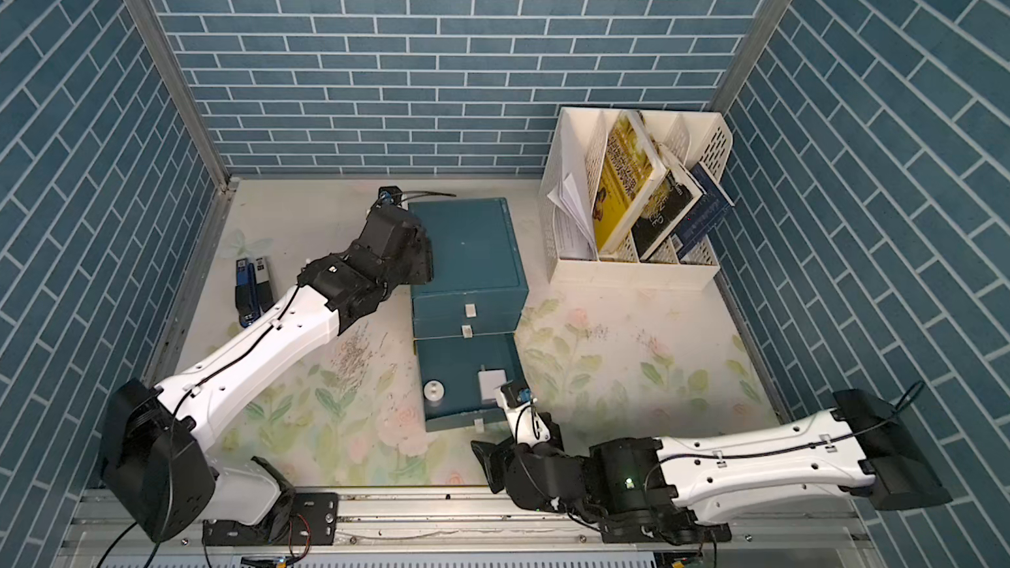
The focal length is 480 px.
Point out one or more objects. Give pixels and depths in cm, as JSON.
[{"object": "blue stapler", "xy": [246, 274], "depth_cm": 102.0}, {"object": "white paper stack", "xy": [564, 193], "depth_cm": 85.4}, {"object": "dark blue book", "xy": [714, 202], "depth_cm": 97.5}, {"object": "yellow book", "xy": [634, 166], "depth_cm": 93.4}, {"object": "white plastic file organizer", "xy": [630, 198], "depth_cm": 94.4}, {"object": "black Moon and Sixpence book", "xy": [668, 205], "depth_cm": 97.3}]
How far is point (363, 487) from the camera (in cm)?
79.6
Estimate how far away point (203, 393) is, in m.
0.43
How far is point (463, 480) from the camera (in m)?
0.79
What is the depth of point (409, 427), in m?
0.85
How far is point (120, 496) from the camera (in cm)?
43.5
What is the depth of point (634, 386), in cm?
90.0
